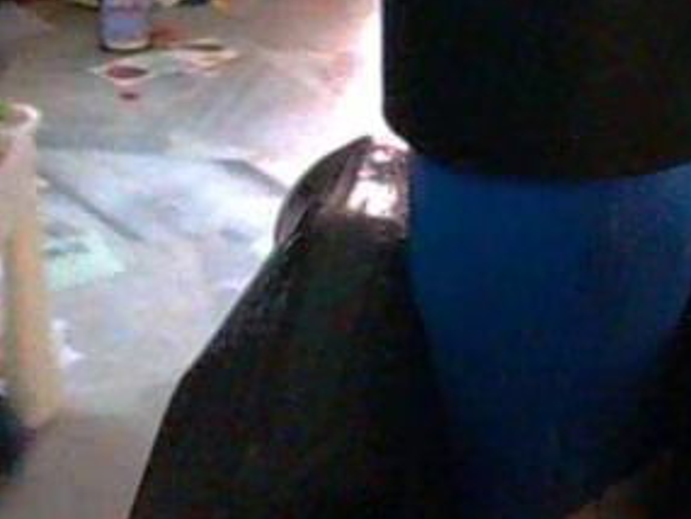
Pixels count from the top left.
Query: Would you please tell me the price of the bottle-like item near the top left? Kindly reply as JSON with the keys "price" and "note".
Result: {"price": null, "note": "The price can't be told from the photo."}
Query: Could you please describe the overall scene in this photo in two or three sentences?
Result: Large dark shapes and a smooth blue surface fill much of the right side and the bottom of this blurry close-up. Behind them is a pale, cluttered surface with a few scattered items on it, and a very bright patch of light shines near the top centre.
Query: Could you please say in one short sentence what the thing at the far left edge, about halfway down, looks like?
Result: It looks like a tall, cream-coloured upright object with a pale rim at its top.
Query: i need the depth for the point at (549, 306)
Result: around 6.3 cm
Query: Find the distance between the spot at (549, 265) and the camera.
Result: around 6.1 cm
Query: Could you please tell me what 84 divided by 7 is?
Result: It's 12.
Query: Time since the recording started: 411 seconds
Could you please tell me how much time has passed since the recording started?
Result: 411 seconds
